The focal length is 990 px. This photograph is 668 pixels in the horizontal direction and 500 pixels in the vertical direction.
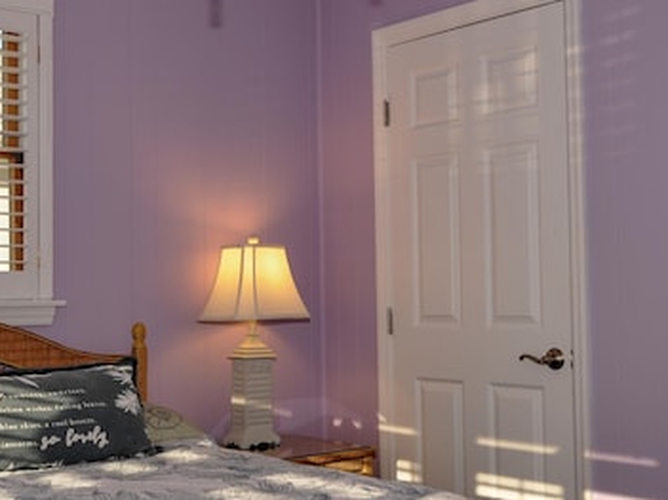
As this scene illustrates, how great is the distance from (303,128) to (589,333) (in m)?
1.63

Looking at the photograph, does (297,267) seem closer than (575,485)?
No

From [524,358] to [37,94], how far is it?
6.62 feet

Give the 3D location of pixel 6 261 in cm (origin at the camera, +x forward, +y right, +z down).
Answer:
(343, -116, 4)

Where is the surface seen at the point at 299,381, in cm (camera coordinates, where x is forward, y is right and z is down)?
(438, -15, 58)

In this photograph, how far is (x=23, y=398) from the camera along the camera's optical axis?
2776 mm

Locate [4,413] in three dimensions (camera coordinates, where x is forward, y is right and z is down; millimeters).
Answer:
(2712, -927, 462)

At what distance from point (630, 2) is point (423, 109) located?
3.06ft

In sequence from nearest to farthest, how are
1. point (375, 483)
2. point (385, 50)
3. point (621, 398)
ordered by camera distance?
1. point (375, 483)
2. point (621, 398)
3. point (385, 50)

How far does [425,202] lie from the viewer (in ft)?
13.4

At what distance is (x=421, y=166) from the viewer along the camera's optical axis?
13.4 feet

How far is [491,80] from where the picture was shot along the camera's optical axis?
3839 mm

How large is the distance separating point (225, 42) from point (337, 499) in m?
2.37

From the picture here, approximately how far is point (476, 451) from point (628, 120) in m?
1.35

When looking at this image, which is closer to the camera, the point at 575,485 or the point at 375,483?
the point at 375,483

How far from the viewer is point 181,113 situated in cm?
401

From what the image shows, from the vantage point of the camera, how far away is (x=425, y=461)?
4.04 meters

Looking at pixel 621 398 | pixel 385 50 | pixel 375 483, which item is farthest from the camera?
pixel 385 50

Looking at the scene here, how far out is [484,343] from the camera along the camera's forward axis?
384 centimetres

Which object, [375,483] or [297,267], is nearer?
[375,483]

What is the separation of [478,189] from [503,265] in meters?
0.31

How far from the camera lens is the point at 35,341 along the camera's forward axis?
11.3 ft

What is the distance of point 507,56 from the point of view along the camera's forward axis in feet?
12.4
